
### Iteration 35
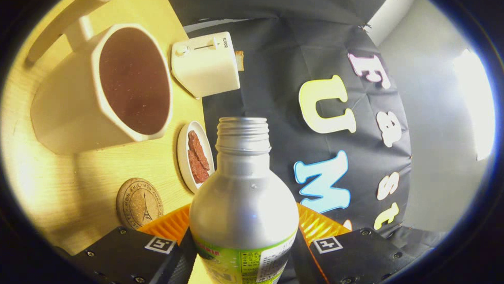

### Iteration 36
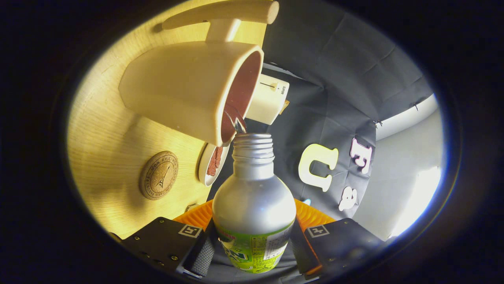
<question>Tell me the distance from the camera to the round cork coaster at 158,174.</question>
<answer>about 15.0 cm</answer>
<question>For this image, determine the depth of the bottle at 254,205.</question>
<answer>about 7.5 cm</answer>
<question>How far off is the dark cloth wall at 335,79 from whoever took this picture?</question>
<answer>about 66.3 cm</answer>
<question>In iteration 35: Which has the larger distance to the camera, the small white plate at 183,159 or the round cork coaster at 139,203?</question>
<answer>the small white plate</answer>
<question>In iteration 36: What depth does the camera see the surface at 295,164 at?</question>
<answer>about 72.1 cm</answer>
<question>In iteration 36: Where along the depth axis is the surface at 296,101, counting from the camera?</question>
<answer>about 77.3 cm</answer>
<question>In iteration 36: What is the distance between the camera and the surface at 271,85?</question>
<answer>about 35.3 cm</answer>
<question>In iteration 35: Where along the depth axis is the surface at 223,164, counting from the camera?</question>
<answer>about 8.9 cm</answer>
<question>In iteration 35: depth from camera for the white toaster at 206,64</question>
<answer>about 32.5 cm</answer>
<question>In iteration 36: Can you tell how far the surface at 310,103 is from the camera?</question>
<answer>about 78.3 cm</answer>
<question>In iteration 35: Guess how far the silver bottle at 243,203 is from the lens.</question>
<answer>about 7.8 cm</answer>
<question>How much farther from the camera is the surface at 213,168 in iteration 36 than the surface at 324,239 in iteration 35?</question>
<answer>31.4 cm</answer>
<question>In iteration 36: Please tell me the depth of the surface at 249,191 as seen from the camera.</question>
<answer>about 8.1 cm</answer>
